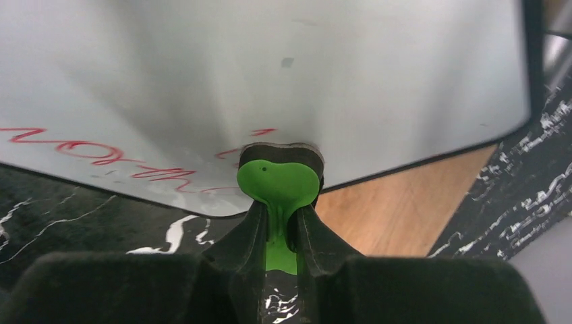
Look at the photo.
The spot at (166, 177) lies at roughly 16.3 cm from the camera.
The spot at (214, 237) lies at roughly 24.3 cm from the camera.
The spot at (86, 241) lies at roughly 20.3 cm from the camera.
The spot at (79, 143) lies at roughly 12.7 cm from the camera.
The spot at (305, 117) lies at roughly 11.8 cm from the camera.
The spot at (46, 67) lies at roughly 9.3 cm from the camera.
